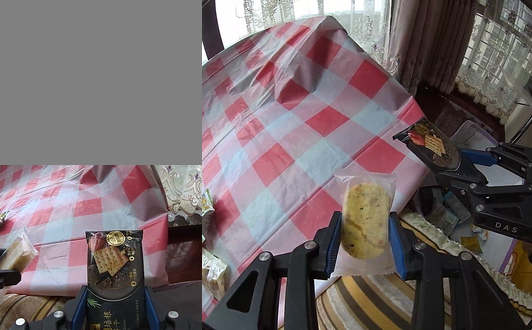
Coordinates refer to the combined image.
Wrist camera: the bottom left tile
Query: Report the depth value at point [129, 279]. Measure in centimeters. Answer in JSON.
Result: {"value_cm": 11.1}
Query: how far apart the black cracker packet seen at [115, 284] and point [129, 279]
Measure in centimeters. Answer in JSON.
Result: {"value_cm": 1.2}
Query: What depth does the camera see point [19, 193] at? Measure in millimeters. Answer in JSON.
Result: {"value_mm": 420}
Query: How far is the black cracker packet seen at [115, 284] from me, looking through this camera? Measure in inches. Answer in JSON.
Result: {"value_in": 4.4}
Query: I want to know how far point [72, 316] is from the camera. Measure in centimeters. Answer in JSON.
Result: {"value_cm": 7.7}
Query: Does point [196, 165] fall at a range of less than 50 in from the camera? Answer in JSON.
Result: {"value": true}
